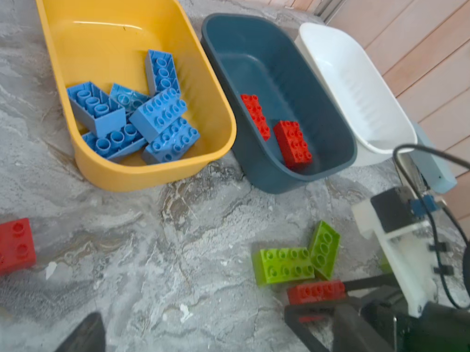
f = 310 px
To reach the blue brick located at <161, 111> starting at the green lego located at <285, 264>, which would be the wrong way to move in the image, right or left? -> right
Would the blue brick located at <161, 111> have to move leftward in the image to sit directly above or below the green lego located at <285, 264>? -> no
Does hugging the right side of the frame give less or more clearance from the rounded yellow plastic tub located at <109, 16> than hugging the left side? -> more
